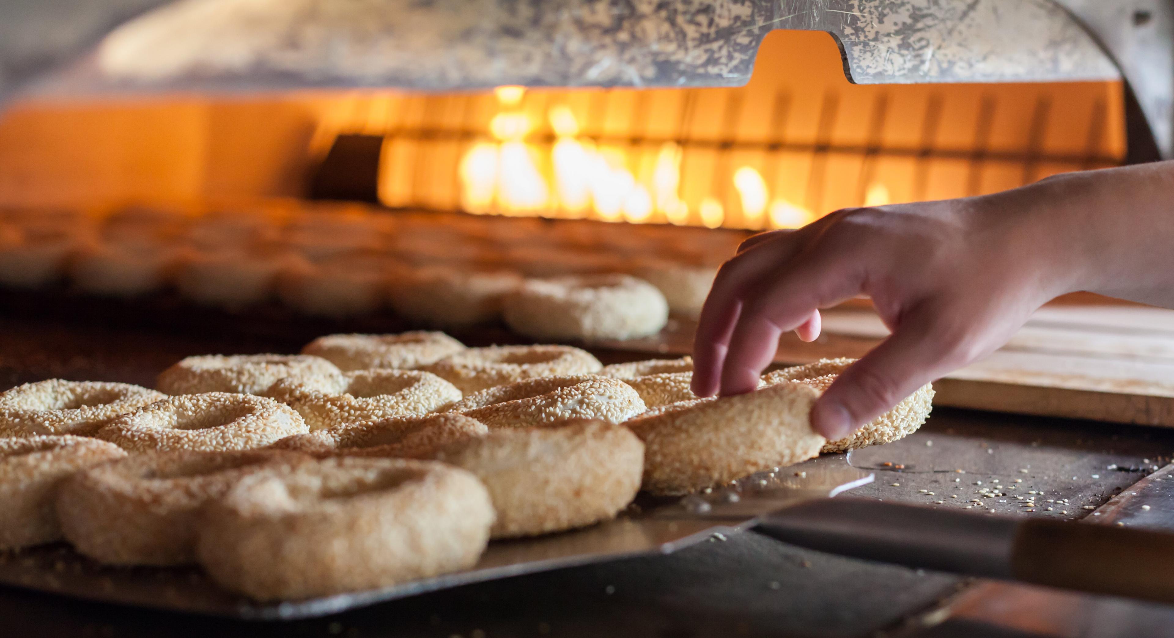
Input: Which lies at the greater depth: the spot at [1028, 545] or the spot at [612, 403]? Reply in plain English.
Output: Out of the spot at [1028, 545] and the spot at [612, 403], the one further from the camera is the spot at [612, 403].
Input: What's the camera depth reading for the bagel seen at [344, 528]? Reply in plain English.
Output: The z-distance from the camera to the bagel seen at [344, 528] is 50.2 cm.
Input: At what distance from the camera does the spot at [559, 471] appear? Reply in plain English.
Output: Seen from the camera, the spot at [559, 471] lies at a depth of 56.1 cm.
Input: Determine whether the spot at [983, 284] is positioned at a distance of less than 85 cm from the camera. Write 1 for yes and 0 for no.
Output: 1
